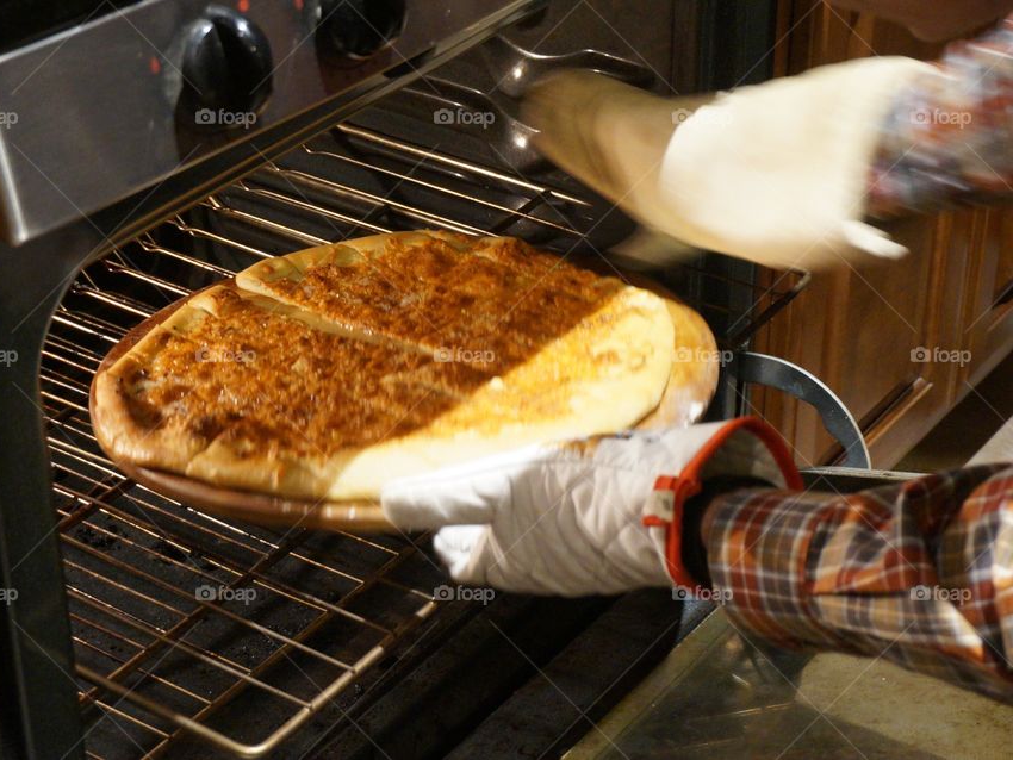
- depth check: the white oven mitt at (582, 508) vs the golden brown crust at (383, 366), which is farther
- That's the golden brown crust.
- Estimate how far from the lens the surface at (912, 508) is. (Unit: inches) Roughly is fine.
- Depth: 42 in.
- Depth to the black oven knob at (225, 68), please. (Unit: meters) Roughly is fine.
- Somewhere near 1.04 m.
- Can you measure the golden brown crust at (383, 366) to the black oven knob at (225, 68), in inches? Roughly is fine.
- My estimate is 15 in.
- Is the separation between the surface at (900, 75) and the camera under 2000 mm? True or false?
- True.
